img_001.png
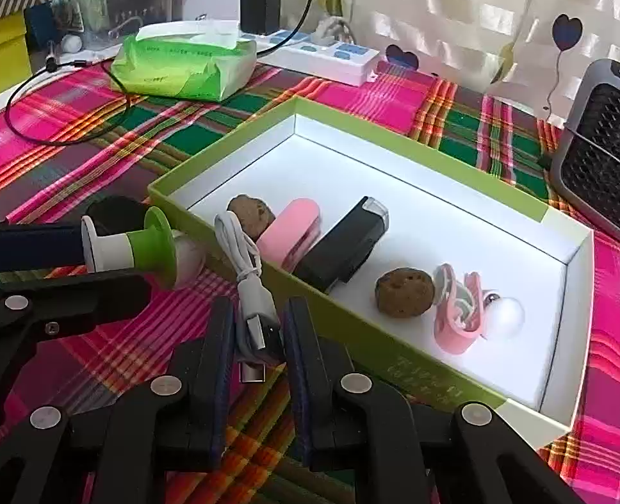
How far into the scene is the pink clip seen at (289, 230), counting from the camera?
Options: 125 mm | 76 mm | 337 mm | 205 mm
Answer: 205 mm
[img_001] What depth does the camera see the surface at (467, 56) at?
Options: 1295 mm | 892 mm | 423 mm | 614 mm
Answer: 423 mm
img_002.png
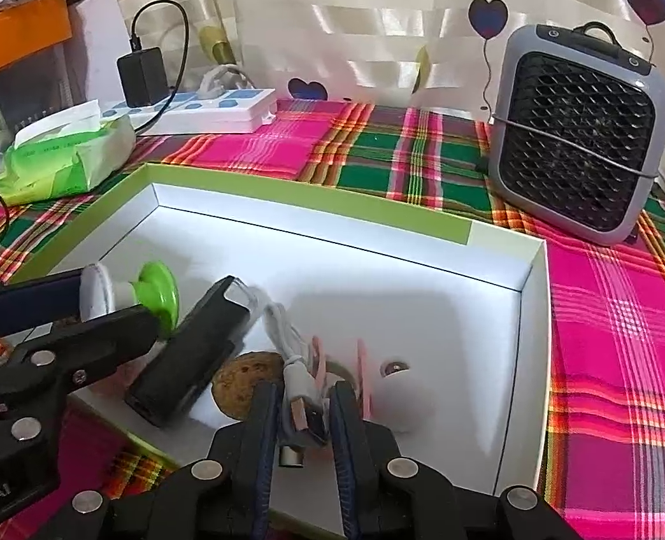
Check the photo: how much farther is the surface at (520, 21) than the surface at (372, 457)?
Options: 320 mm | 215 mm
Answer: 215 mm
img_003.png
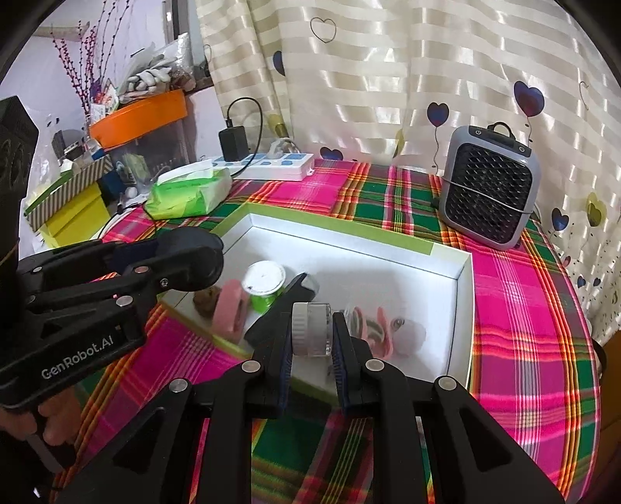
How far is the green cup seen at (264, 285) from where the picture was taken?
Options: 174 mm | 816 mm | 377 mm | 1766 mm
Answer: 174 mm
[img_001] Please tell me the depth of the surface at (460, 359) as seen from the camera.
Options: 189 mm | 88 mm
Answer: 189 mm
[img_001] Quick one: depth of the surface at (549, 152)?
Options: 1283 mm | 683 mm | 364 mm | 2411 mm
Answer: 364 mm
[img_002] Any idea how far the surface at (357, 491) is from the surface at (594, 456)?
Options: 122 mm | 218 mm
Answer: 122 mm
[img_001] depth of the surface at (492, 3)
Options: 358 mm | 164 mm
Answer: 358 mm
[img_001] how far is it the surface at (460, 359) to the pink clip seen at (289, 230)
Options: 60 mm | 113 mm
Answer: 113 mm
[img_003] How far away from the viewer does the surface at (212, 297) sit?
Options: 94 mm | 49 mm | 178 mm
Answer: 178 mm
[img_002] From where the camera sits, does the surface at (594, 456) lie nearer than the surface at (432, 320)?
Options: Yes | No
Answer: Yes
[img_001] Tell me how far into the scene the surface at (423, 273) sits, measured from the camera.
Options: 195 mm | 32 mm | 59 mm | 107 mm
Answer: 195 mm
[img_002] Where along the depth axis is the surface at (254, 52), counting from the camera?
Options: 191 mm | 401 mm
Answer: 401 mm
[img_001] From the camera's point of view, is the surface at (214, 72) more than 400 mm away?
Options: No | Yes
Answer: No
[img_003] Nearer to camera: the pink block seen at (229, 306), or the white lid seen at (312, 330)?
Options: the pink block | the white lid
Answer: the white lid
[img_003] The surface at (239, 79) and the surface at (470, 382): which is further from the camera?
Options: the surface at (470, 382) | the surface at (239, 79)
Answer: the surface at (239, 79)
